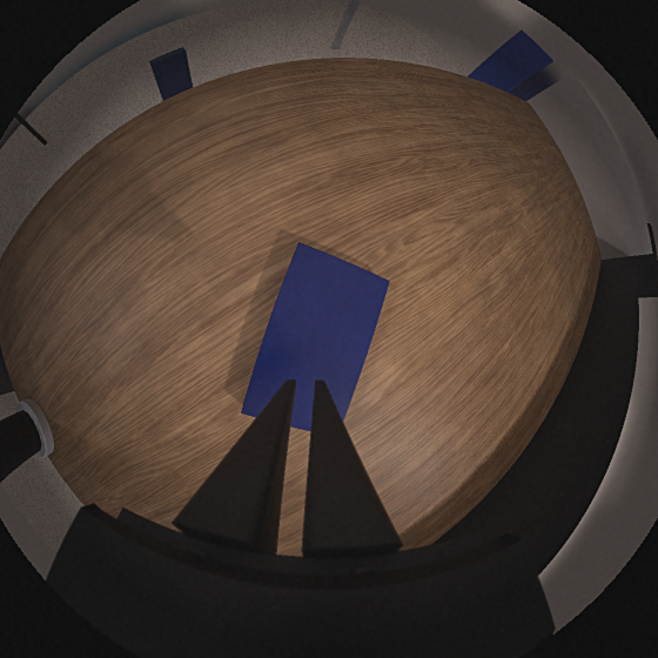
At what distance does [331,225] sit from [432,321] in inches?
6.41

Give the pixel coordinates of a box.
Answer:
(316, 333)

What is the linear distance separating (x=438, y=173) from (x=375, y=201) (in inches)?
5.44

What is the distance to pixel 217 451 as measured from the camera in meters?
0.209

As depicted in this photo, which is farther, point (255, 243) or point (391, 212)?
point (391, 212)

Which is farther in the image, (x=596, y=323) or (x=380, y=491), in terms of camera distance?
(x=596, y=323)

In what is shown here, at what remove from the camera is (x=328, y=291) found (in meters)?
0.212

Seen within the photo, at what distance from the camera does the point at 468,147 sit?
0.957 feet

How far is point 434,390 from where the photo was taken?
27.3 centimetres

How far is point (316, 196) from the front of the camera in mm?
228

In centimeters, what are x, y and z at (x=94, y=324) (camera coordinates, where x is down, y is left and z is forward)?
(-0.5, 25.9, 16.9)

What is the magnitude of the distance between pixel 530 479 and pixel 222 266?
675 millimetres

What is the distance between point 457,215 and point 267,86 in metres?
0.340

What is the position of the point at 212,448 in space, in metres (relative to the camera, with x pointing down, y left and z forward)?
(0.127, 0.124, 0.208)

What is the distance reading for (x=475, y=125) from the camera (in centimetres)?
30.4

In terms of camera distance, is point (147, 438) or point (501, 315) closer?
point (147, 438)

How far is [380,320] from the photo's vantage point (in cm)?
25.0

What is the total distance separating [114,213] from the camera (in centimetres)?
16.8
